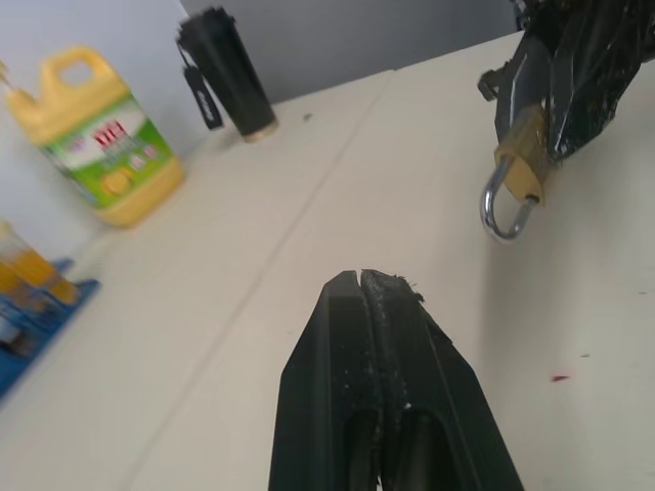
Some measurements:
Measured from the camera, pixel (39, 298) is 47.0 cm away.
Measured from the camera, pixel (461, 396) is 6.1 cm away.
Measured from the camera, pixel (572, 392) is 18.0 cm away.
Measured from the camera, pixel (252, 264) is 38.3 cm away.
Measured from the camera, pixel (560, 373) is 18.8 cm away.
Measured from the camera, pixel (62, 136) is 53.0 cm away.
